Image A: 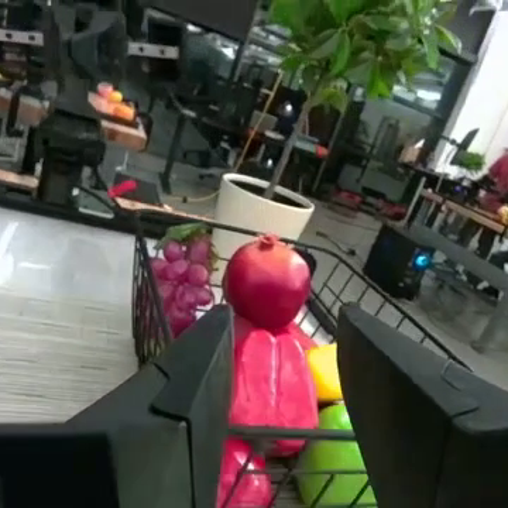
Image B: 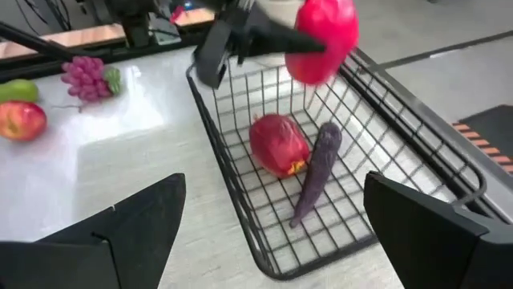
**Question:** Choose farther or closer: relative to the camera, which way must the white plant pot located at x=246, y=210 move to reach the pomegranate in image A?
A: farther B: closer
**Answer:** B

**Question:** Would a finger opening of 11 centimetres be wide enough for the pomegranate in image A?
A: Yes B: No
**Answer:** A

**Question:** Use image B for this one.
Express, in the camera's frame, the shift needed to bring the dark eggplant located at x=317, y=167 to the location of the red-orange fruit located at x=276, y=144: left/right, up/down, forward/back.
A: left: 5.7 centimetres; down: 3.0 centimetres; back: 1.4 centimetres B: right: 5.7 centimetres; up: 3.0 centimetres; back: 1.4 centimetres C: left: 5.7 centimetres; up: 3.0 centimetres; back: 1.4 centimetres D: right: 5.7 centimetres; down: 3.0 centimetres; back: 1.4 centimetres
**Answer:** C

